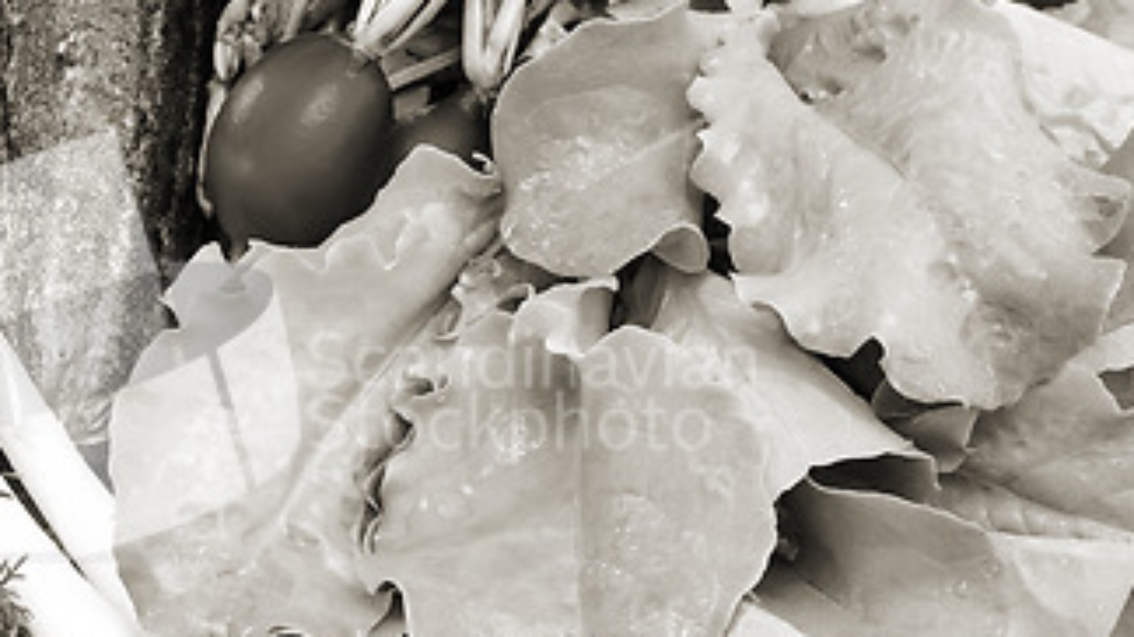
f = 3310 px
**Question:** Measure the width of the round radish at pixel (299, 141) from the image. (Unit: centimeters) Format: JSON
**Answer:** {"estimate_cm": 2.8}

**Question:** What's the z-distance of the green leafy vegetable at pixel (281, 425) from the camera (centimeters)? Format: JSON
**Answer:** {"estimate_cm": 49.6}

